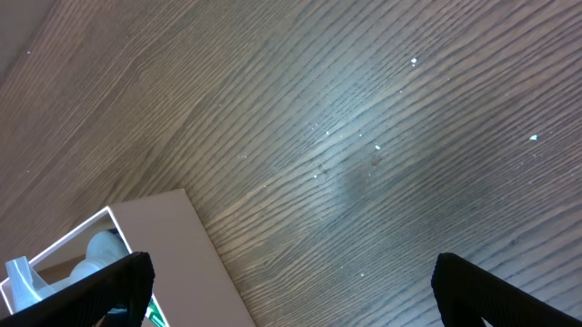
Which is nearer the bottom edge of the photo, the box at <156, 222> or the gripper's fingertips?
the gripper's fingertips
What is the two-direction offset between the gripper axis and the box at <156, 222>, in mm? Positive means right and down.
[-133, 106]
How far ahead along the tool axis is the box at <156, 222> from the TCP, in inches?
6.7
